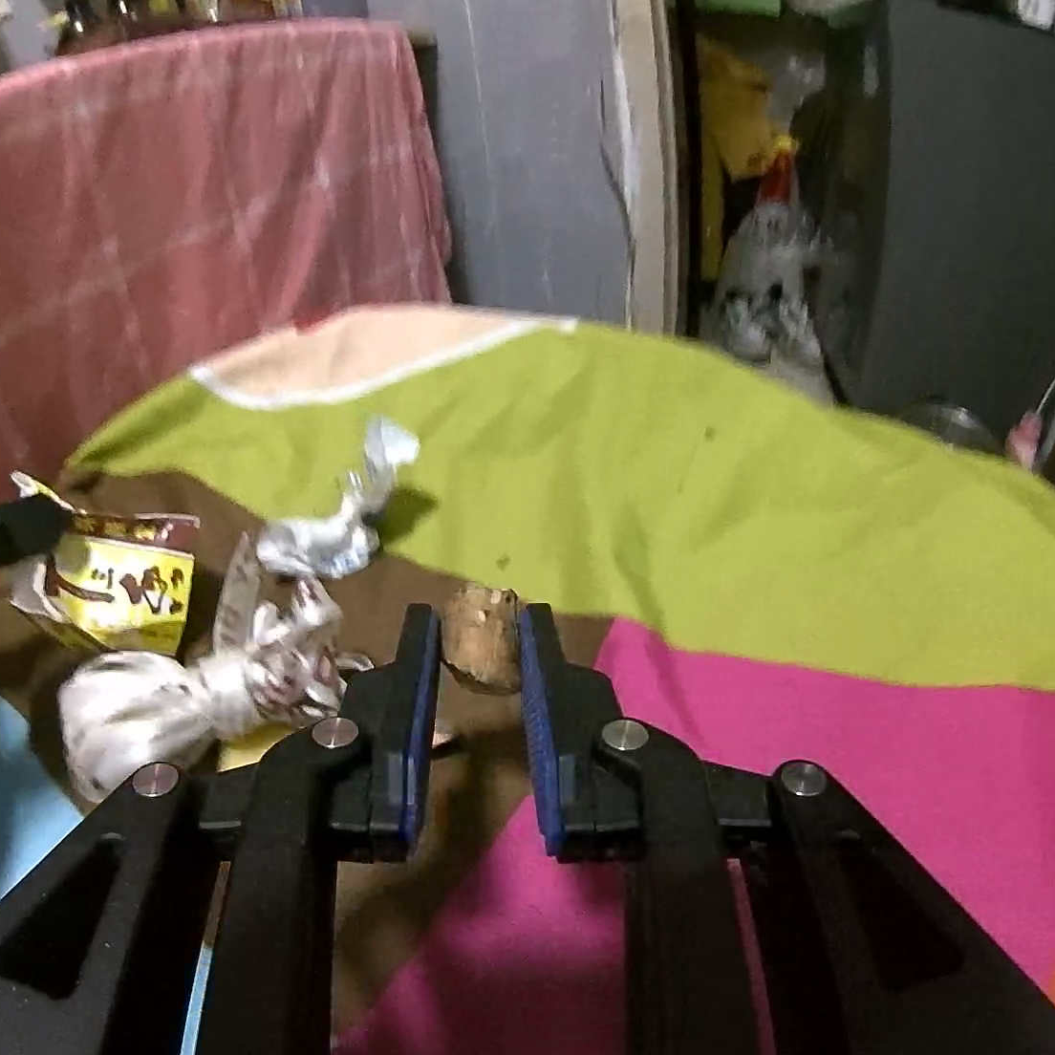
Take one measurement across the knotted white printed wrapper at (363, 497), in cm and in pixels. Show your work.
Physical size ≈ 7.0 cm
Endpoints: (287, 575), (418, 442)
Apparent size = √((418 - 287)² + (575 - 442)²) = 187 px
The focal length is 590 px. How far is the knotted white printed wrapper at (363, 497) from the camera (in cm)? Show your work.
Depth = focal length · physical size / apparent size = 590 · 7.0 / 187 = 22.1 cm
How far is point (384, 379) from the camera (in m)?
0.307
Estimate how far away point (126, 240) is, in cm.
29.7
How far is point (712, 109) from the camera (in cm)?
116.4
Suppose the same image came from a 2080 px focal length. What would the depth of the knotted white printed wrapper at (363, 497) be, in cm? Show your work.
Depth = focal length · physical size / apparent size = 2080 · 7.0 / 187 = 77.9 cm
